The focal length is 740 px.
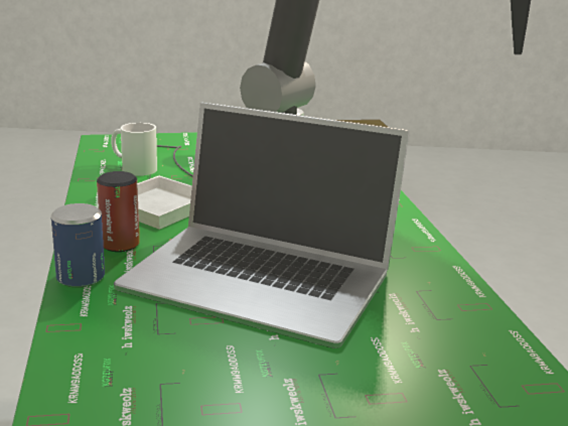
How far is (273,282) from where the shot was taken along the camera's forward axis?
111.1 centimetres

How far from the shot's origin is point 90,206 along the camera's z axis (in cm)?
109.8

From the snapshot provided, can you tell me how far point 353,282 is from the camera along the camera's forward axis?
3.683 feet

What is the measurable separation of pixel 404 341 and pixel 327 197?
28.5cm

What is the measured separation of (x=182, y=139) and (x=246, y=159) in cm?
60.5

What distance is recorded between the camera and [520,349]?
99.6 cm

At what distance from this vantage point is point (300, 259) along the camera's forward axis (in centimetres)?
118.5

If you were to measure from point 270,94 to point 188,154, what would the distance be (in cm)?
31.3

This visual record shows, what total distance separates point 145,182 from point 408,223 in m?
0.51

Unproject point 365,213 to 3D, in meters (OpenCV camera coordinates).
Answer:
(0.126, 0.000, 1.168)

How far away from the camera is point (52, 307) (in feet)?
3.39

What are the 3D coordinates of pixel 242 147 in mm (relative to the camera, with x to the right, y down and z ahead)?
(-70, -109, 1228)

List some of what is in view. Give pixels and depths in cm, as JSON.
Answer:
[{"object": "can", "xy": [119, 210], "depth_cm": 117.6}, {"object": "mug", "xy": [137, 148], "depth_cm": 152.5}, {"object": "laptop", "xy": [282, 224], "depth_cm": 122.1}]

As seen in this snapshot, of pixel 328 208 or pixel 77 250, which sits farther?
pixel 328 208

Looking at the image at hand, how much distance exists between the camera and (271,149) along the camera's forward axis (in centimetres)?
121.0

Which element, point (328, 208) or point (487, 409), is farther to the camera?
point (328, 208)

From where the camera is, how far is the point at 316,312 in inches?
40.74

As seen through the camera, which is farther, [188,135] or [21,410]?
[188,135]
